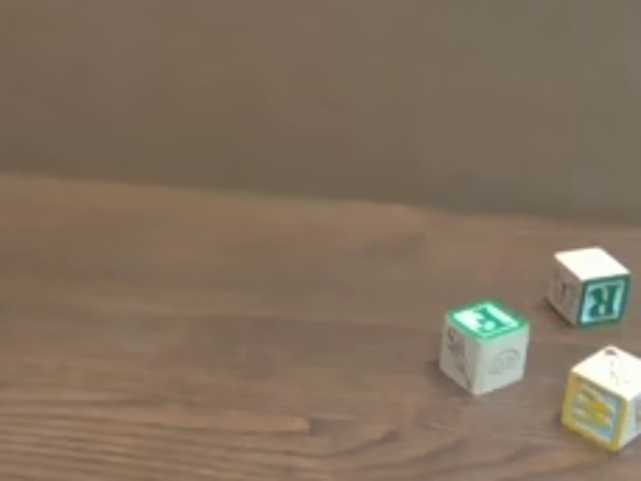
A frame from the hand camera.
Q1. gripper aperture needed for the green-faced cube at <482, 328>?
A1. Just about 4.0 cm.

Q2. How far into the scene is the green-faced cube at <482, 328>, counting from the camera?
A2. About 42.1 cm from the camera.

